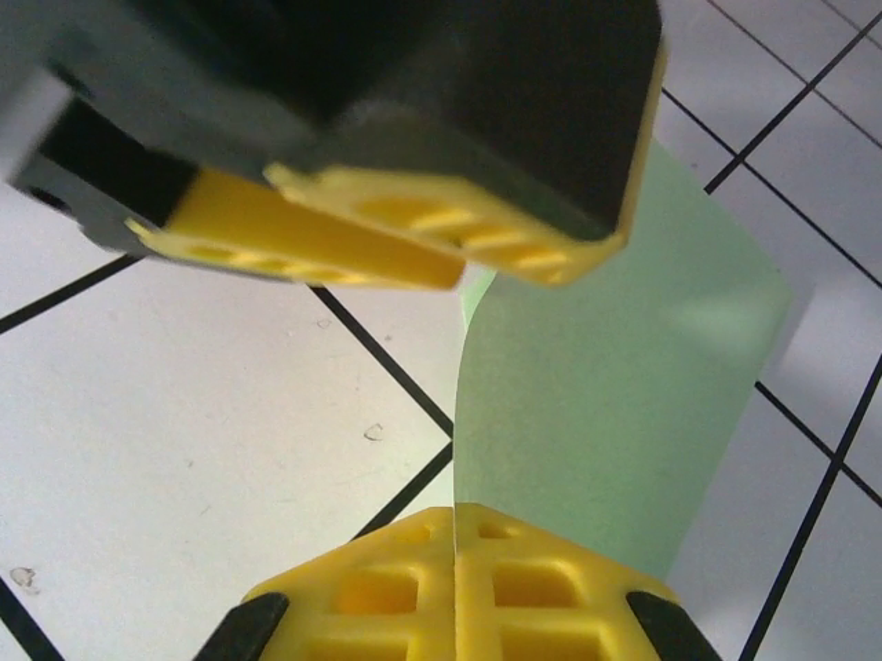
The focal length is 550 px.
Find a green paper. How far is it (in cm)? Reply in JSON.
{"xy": [608, 384], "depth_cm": 17.6}
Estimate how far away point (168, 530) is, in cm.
12.6
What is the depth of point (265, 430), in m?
0.142
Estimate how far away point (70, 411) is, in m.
0.131
